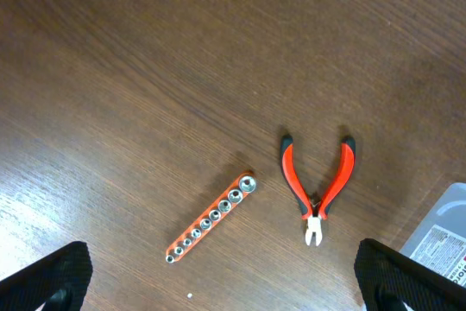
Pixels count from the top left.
Input: Where does the pliers sit laterally compared with the fingertips?
Output: Right by 8.9 cm.
Input: how far forward must the claw go to be level with the pliers
Output: 15.0 cm.
